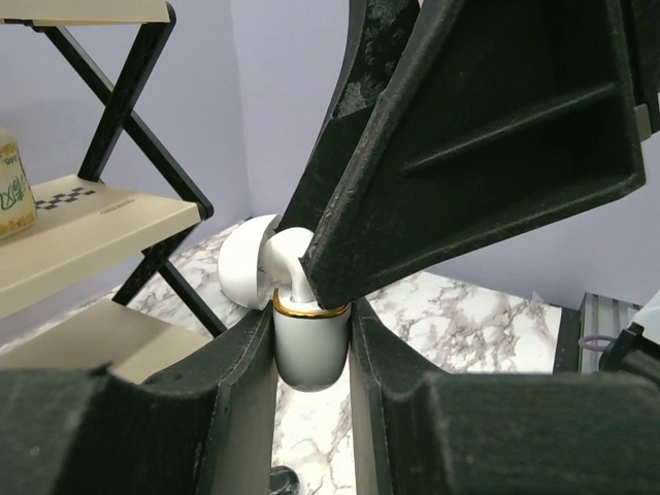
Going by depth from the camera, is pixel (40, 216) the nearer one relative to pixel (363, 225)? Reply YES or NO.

NO

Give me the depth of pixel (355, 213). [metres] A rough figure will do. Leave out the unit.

0.09

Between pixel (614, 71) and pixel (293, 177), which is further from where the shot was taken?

pixel (293, 177)

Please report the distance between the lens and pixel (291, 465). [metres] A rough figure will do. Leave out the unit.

0.43

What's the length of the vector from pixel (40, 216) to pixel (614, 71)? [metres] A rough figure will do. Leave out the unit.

0.53

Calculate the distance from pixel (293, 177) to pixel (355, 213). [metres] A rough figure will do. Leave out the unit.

0.84

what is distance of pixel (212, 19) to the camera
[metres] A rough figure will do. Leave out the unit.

0.78

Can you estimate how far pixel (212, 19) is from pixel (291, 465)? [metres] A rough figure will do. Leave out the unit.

0.79

